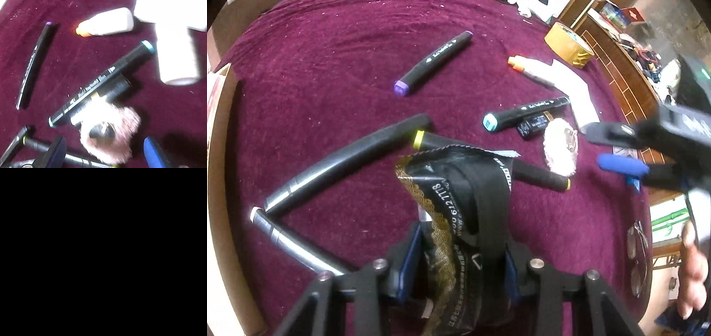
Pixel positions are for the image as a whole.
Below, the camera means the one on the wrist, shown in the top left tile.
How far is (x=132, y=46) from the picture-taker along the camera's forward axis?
16.6 centimetres

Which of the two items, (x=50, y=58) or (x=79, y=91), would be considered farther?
(x=50, y=58)

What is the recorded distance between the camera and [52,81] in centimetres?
20.9

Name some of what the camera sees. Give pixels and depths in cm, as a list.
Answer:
- teal-capped marker (104, 82): 15.4 cm
- white paper roll (178, 54): 11.6 cm
- white glue bottle (109, 22): 16.1 cm

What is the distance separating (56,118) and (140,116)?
0.097 meters

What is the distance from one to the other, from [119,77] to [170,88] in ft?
0.167

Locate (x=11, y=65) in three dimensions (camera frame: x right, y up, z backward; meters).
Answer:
(-0.184, 0.041, -0.273)

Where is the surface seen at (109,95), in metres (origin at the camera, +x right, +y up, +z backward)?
(0.006, -0.011, -0.149)

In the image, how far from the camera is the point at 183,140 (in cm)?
12.3

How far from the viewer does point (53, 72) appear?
212 millimetres

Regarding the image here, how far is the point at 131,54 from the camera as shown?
149 mm

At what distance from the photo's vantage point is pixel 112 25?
0.528 ft

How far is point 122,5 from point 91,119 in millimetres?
146

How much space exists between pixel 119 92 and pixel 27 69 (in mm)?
154

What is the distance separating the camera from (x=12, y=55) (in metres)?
0.279

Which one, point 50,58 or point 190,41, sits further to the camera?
point 50,58

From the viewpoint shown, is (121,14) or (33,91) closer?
(121,14)

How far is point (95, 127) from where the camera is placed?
0.439 ft
